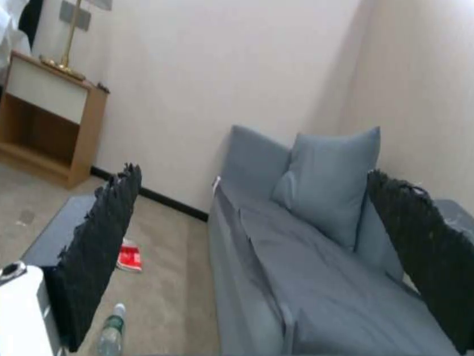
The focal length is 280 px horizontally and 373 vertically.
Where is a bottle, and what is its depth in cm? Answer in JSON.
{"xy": [111, 335], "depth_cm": 68.2}
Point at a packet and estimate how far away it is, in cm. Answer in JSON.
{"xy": [129, 256], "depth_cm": 110.9}
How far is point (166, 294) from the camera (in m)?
1.055
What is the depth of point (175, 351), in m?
0.826
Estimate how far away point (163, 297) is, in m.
1.036
